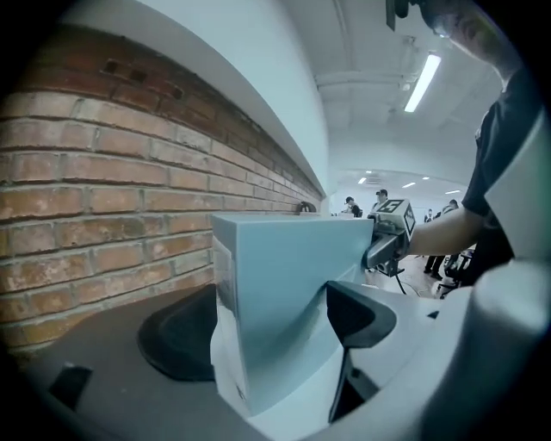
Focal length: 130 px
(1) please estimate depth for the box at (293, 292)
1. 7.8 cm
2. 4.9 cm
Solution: 1. 7.8 cm
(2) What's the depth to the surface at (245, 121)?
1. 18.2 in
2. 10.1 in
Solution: 1. 18.2 in
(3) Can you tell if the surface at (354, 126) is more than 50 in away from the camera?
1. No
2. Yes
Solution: 2. Yes
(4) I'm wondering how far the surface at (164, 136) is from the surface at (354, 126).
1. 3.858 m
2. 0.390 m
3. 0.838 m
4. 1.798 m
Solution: 1. 3.858 m
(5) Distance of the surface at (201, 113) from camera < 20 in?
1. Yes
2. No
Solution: 1. Yes
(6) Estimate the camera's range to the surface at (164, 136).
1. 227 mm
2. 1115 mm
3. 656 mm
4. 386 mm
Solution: 1. 227 mm
